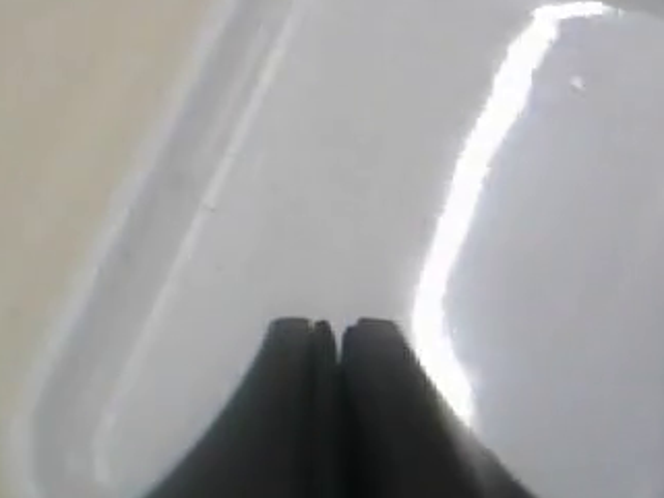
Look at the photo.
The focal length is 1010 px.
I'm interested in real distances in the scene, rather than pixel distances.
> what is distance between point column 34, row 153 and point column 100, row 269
about 45 mm
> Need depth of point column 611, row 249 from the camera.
about 245 mm
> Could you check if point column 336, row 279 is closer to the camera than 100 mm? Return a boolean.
false
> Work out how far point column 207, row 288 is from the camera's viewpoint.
about 250 mm
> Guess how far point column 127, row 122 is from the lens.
about 275 mm
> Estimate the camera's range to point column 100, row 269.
about 250 mm
